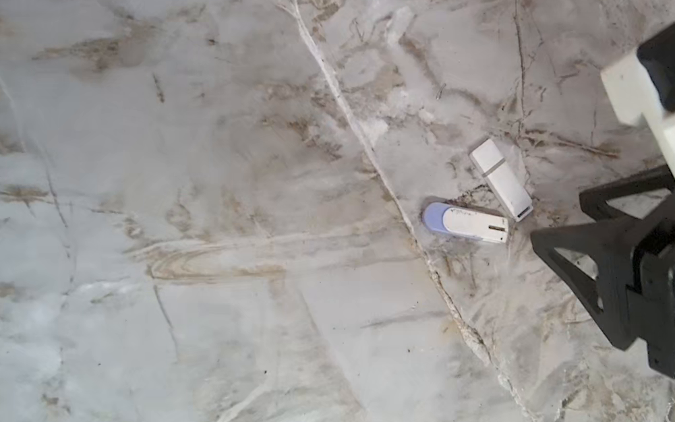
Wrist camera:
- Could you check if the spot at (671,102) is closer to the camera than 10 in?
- yep
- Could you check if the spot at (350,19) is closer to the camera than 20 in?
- yep
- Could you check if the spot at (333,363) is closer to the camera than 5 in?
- nope
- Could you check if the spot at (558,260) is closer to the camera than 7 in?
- nope
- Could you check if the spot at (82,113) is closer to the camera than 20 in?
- yep
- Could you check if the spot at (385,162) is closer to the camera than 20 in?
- yep
